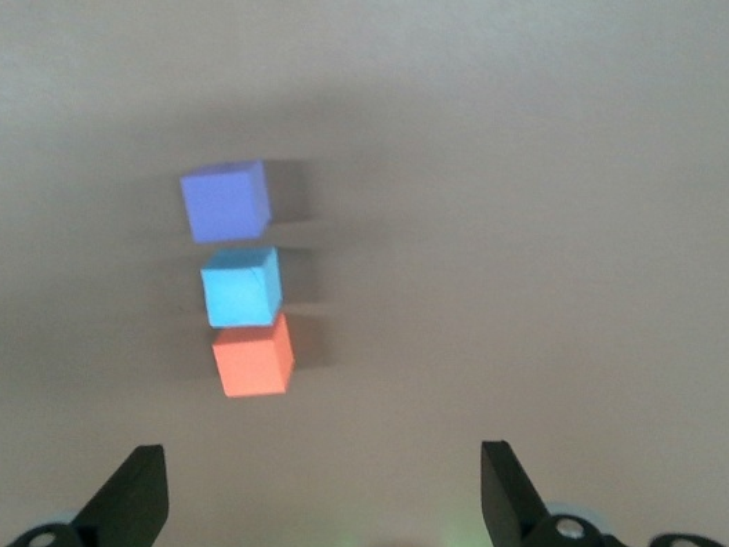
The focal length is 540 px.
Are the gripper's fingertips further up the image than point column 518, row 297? No.
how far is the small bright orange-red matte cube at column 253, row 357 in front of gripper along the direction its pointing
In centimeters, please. 36.4 cm.
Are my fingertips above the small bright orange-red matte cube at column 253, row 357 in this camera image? No.
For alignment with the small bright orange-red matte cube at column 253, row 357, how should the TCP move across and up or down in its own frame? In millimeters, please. Left by 92 mm, then down by 83 mm.
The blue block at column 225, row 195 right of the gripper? No.
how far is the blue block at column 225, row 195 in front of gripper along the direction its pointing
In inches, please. 12.6 in.
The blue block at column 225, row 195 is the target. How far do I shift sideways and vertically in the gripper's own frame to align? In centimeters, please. Left by 10.4 cm, then up by 7.7 cm.
